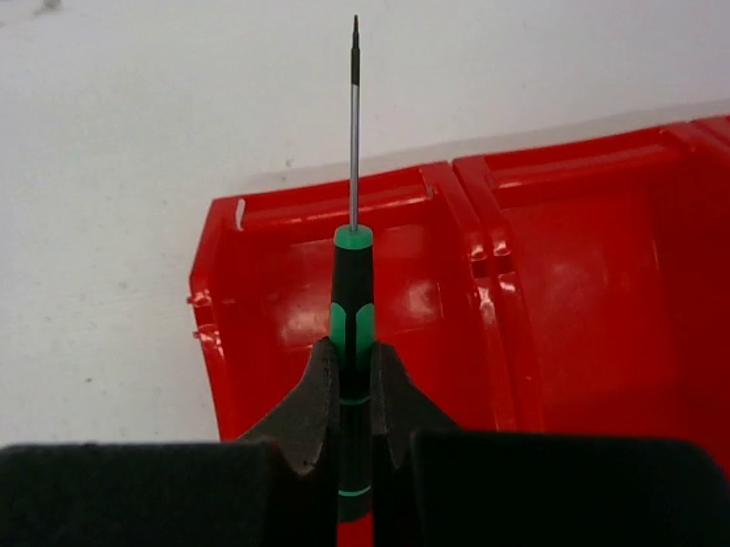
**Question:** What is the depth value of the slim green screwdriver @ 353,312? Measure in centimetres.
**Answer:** 13.1 centimetres

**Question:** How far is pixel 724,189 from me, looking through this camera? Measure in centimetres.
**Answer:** 22.3 centimetres

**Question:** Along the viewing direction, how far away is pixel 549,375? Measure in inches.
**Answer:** 11.1 inches

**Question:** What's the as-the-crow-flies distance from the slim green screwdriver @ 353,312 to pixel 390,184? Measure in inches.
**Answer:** 4.9 inches

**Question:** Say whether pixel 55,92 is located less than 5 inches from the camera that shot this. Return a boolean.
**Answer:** false

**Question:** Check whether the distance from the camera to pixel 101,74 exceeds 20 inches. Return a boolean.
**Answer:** false

